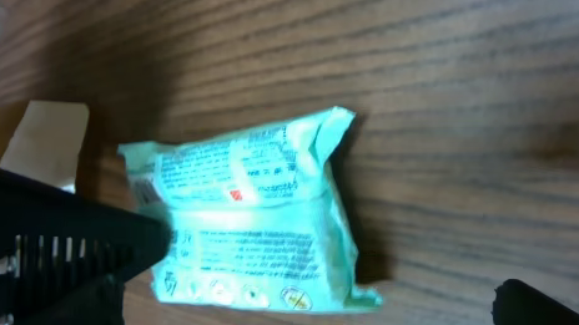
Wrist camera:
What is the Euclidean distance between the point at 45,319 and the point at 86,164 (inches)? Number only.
7.4
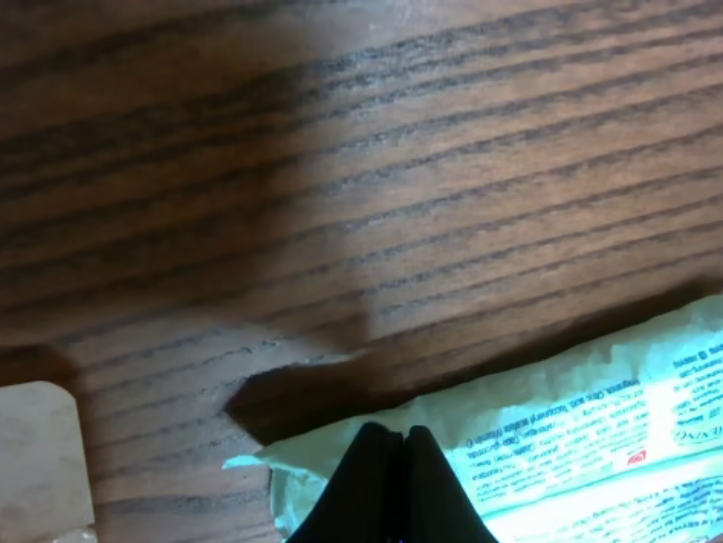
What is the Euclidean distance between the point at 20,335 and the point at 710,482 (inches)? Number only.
6.0
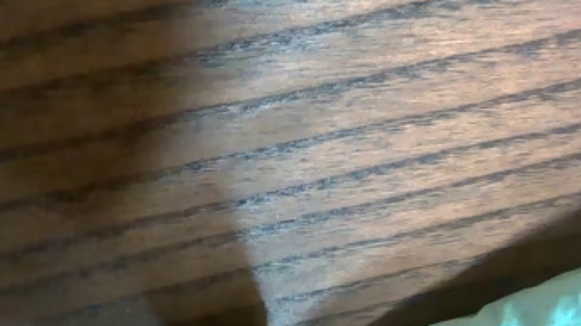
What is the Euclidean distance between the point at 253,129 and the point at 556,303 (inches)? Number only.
2.5
